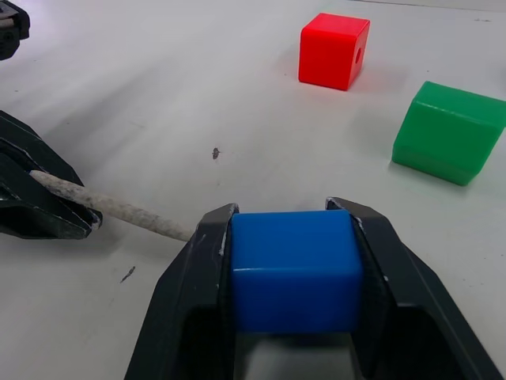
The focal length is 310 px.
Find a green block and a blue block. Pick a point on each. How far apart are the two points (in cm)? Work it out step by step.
Green block: pixel (452, 127), depth ≈ 10.8 cm
Blue block: pixel (297, 265), depth ≈ 6.6 cm
Difference across the image ≈ 7.2 cm
Depth difference = 10.8 - 6.6 = 4.2 cm
Total distance = √(difference across the image² + depth difference²) = √(7.2² + 4.2²) = 8.3 cm
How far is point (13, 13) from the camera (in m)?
0.128
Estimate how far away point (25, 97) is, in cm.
20.1
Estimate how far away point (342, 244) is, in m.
0.069
